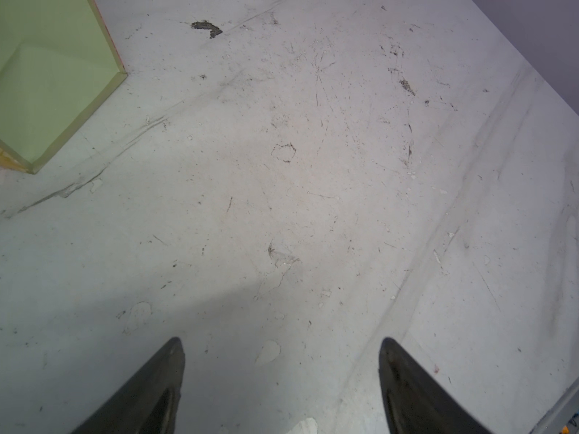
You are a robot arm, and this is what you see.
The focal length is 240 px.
quick check: point 493,67 or point 321,118 closer to cam?
=> Point 321,118
distance camera point 503,325
I need it in metres.
=> 0.219m
How much distance separates the camera from point 459,76? I need it in metres.
=> 0.373m
Which is closest to the camera between point 407,158 and point 23,366?
=> Point 23,366
What's the length of the vector from point 493,67 to point 23,366? I need it in metres.
=> 0.644m
